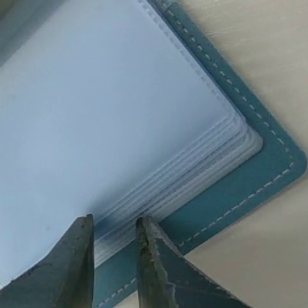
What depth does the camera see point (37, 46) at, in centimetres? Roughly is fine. Approx. 14 cm.
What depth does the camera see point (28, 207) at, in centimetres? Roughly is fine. Approx. 15 cm.
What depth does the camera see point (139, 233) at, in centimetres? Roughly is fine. Approx. 14 cm.
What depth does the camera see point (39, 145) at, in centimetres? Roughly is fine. Approx. 15 cm.
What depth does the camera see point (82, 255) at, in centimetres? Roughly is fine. Approx. 11 cm.
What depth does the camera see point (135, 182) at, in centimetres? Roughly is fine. Approx. 15 cm.
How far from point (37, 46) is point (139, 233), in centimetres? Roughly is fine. Approx. 6 cm.
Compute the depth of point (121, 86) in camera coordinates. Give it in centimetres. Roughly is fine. Approx. 14 cm.
